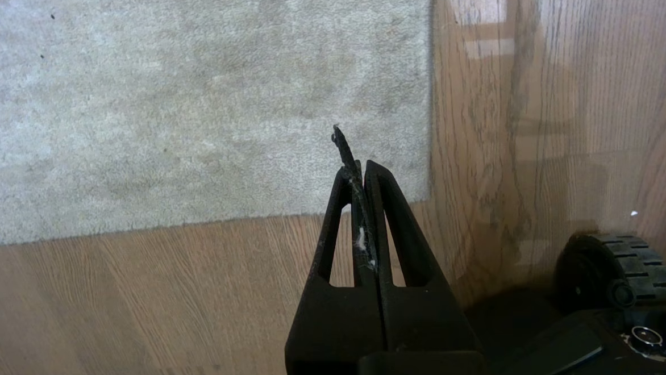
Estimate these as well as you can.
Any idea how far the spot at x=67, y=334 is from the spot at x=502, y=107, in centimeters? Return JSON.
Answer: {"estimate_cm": 76.8}
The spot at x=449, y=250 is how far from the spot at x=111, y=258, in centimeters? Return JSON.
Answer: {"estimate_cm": 50.7}
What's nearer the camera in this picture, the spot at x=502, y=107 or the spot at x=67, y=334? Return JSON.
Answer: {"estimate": "spot at x=502, y=107"}
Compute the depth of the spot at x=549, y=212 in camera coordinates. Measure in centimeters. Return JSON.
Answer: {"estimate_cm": 51.2}
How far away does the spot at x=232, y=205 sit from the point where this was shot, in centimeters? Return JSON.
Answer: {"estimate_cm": 50.2}
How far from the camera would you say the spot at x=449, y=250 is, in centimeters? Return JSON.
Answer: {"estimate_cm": 53.9}
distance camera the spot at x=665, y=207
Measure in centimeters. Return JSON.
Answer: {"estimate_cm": 50.6}
